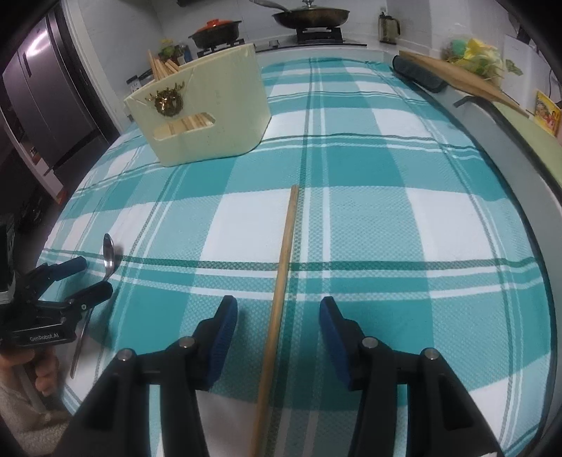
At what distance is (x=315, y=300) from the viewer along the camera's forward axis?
0.134 m

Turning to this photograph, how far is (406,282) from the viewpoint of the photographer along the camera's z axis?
0.125 metres

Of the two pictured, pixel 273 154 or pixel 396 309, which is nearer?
pixel 396 309

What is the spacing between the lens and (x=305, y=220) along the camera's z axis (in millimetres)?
169

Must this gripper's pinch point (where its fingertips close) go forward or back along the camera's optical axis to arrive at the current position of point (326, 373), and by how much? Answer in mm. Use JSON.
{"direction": "back", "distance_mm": 22}

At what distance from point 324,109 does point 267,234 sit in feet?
0.762

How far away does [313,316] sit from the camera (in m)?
0.128

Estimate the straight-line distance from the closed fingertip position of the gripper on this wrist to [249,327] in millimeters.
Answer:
26

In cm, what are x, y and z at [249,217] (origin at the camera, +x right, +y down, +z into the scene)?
(-2.4, -2.2, 18.3)

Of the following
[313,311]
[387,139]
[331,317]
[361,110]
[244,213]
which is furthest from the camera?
[361,110]

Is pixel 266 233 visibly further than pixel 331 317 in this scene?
Yes

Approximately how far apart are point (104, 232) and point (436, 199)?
388 mm

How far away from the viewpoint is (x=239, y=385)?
0.111 meters

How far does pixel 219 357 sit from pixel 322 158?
0.201 metres

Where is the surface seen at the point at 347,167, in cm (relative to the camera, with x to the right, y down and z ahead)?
(6.9, -7.5, 19.5)

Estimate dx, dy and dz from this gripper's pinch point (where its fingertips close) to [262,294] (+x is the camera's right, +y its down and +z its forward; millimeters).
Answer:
(-11, -2, 14)

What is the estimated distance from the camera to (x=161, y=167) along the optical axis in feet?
0.897

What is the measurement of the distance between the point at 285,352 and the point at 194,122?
0.239m

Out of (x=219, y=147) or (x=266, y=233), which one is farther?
(x=219, y=147)

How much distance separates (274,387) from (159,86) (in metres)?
0.284

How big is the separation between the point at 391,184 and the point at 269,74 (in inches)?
20.47

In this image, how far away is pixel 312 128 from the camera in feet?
0.804

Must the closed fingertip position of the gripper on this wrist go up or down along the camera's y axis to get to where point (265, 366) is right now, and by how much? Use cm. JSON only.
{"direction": "down", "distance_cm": 3.8}

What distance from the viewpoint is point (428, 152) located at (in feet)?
0.618

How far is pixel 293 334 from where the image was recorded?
12.4 centimetres

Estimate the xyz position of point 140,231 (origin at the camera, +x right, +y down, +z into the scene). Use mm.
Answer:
(-152, -13, 205)

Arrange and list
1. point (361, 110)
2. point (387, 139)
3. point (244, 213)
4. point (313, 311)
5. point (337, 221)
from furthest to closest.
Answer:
point (361, 110)
point (387, 139)
point (244, 213)
point (337, 221)
point (313, 311)
